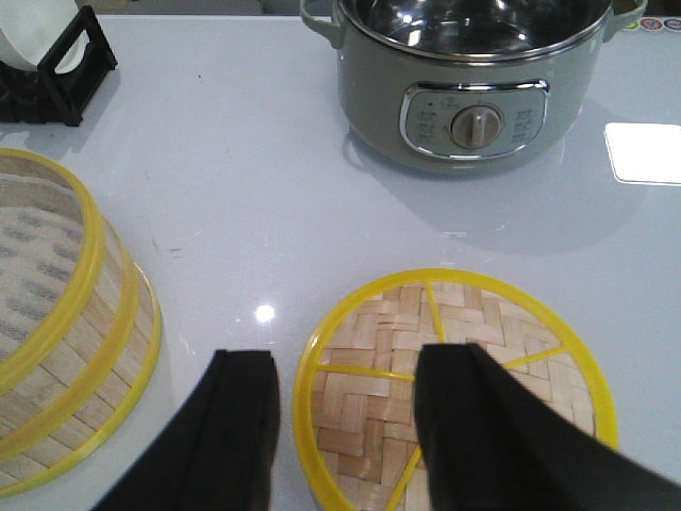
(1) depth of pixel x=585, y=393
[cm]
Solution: The camera is 36.4 centimeters from pixel x=585, y=393.
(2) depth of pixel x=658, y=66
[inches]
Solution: Roughly 24.0 inches.
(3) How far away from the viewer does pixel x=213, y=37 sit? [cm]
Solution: Somewhere near 69.6 centimeters.
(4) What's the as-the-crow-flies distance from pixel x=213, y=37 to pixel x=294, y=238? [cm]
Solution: It comes to 36.0 centimeters.
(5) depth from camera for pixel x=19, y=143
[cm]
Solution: The camera is 58.9 centimeters from pixel x=19, y=143.
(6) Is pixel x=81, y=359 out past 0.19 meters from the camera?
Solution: yep
